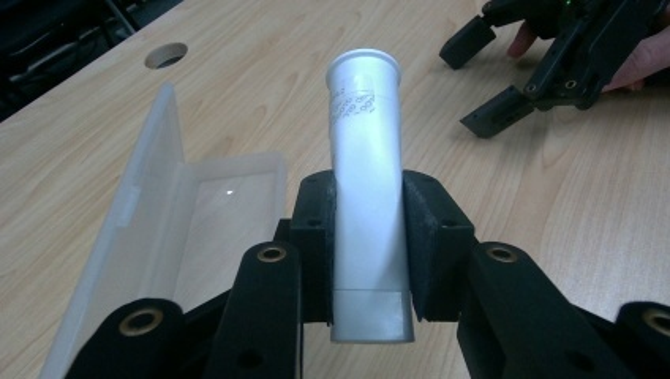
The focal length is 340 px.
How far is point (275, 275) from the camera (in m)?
0.07
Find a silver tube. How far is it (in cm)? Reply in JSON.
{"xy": [368, 196], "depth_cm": 9.6}
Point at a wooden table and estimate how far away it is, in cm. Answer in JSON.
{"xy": [553, 213], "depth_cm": 20.4}
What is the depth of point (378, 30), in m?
0.34
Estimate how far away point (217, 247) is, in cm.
22.3
